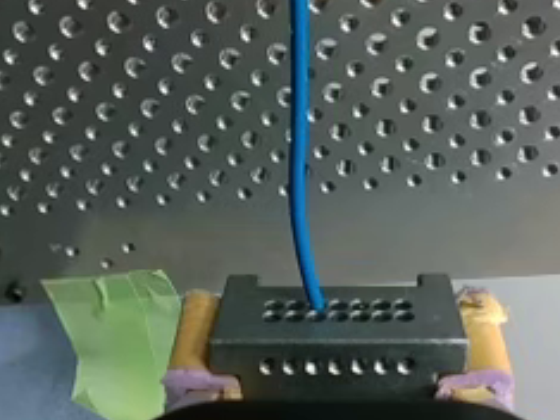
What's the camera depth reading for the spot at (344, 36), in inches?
11.1 inches
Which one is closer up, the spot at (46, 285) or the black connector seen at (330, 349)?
the black connector seen at (330, 349)
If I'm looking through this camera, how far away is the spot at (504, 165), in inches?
12.3 inches
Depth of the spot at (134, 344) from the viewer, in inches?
16.2 inches
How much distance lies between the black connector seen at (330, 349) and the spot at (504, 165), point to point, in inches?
9.1 inches
